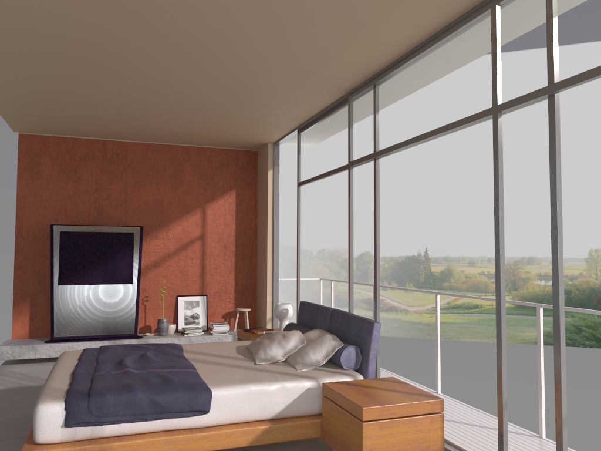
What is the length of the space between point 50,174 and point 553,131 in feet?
22.1

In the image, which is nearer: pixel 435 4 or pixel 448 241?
pixel 435 4

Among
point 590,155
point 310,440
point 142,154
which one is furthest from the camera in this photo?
point 590,155

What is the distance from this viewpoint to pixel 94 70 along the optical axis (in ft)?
15.9

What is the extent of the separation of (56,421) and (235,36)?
298cm

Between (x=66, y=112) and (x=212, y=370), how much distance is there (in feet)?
13.1

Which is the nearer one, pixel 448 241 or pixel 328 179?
pixel 448 241

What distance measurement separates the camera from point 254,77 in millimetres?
5029

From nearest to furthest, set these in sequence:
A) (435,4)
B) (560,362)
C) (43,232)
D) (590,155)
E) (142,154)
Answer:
(560,362)
(435,4)
(43,232)
(142,154)
(590,155)

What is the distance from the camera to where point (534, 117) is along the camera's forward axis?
73.5 feet

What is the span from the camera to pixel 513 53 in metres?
22.8

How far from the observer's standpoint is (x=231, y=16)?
3723 millimetres

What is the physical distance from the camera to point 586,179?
21.6 m

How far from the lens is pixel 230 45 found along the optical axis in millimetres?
4249

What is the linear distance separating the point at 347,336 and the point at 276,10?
102 inches

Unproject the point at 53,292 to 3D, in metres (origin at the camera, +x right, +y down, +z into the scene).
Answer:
(-3.31, 0.90, 6.99)

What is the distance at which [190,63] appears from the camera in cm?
465

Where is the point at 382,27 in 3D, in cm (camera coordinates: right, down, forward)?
(62, -148, 390)

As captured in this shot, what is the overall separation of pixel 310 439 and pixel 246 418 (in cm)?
81

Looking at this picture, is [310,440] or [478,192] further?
[478,192]

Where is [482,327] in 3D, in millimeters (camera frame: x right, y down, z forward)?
(7908, 4433, 22660)

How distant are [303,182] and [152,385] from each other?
395cm

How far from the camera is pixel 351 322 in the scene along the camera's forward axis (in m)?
4.33
